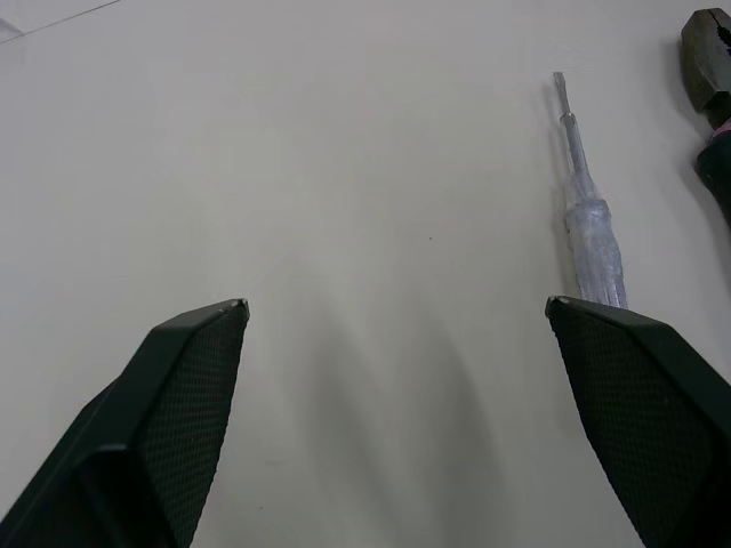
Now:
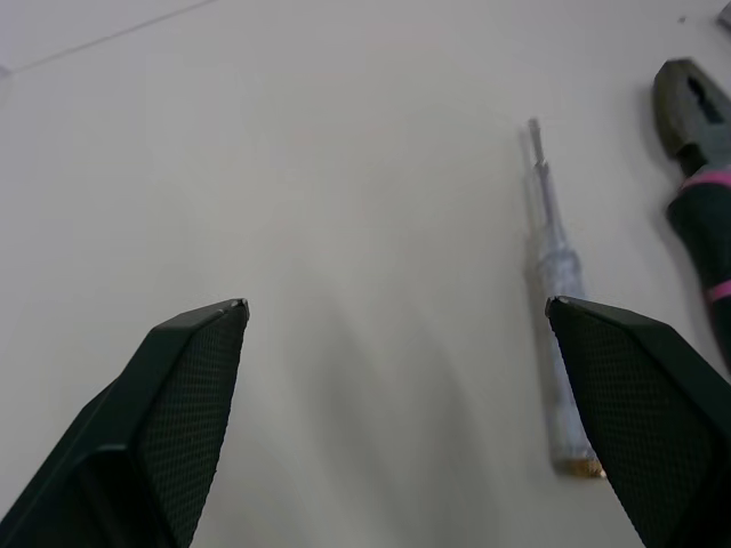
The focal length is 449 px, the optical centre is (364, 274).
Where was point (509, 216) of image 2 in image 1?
[535, 168]
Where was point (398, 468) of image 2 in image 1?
[427, 414]
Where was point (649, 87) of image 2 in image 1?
[675, 41]
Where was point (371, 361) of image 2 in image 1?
[398, 310]
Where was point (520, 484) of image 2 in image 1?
[552, 428]
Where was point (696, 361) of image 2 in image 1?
on the gripper
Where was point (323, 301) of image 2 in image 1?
[347, 252]
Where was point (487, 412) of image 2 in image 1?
[517, 359]
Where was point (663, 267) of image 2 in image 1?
[691, 218]
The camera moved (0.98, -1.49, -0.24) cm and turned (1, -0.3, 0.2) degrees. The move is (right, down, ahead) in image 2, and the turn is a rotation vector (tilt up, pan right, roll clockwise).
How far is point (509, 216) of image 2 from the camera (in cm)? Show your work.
In image 1: (535, 168)
Lens distortion: small
Without the rotation = (535, 168) rotated by (-1, 0.3, -0.2) degrees = (537, 175)
Shift in y = 175 - 216 = -41 px
Pixels from centre = 175 - 274 = -99 px
Depth = (focal length * move down - pixels from centre * move ahead) / shift = (449 * (-1.49) - (-99) * (-0.24)) / (-41) = (-669.01 - 23.76) / (-41) = -692.77 / (-41) = 16.9 cm
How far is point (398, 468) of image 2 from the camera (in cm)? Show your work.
In image 1: (427, 414)
Lens distortion: small
Without the rotation = (427, 414) rotated by (-1, 0.3, -0.2) degrees = (430, 423)
Shift in y = 423 - 468 = -45 px
Pixels from centre = 423 - 274 = 149 px
Depth = (focal length * move down - pixels from centre * move ahead) / shift = (449 * (-1.49) - 149 * (-0.24)) / (-45) = (-669.01 - (-35.76)) / (-45) = -633.25 / (-45) = 14.1 cm
